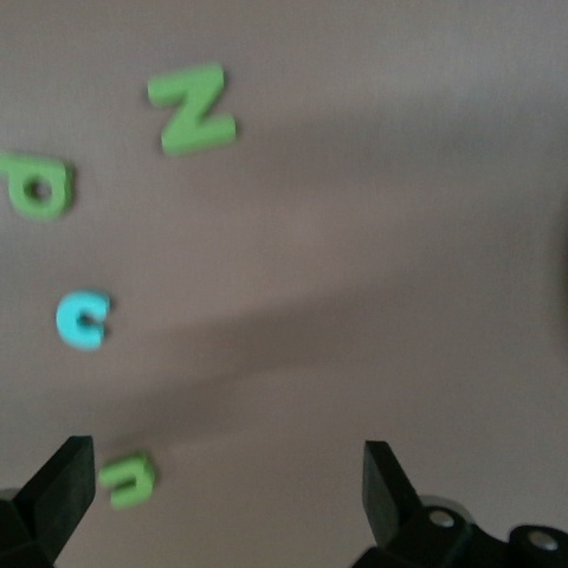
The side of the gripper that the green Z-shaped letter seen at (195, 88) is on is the left.
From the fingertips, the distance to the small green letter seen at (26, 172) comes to 0.146m.
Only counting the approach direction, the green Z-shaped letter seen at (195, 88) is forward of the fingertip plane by 0.041m.
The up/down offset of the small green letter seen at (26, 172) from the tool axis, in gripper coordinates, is 0.109m up.
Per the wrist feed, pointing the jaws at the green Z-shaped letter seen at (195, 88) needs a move up.
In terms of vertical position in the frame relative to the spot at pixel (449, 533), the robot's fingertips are further up.
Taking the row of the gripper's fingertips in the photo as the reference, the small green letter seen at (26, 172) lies above it.
